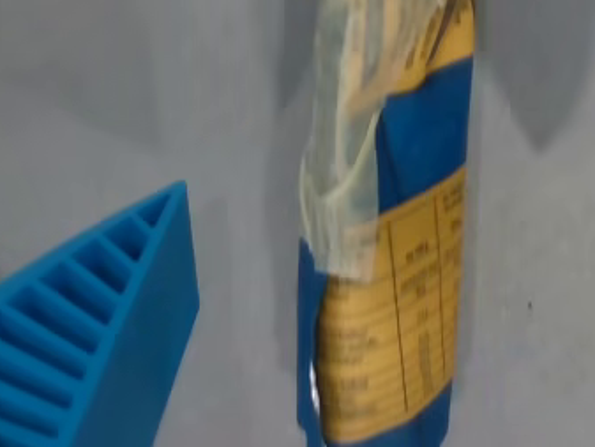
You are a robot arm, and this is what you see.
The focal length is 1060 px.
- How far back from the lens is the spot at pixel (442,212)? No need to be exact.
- 21 cm or so.
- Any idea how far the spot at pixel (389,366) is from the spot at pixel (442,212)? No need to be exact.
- 3 cm
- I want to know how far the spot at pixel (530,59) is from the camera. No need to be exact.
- Depth: 22 cm.
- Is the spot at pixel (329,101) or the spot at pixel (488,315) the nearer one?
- That's the spot at pixel (329,101).
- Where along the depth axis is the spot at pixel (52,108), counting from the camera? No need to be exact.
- I'd say 23 cm.
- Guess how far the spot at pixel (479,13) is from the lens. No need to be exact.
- The depth is 22 cm.
